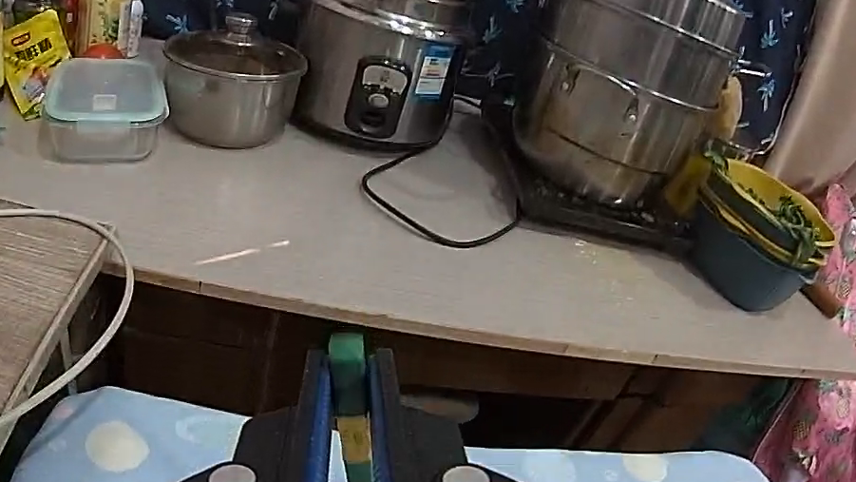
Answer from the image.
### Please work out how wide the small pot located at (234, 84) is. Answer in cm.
17.0 centimeters

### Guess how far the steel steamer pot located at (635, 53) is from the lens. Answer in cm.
62.2 centimeters

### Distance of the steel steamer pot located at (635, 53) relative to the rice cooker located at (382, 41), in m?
0.314 meters

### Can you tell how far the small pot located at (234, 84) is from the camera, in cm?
67.9 centimeters

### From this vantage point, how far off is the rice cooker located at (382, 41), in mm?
708 millimeters

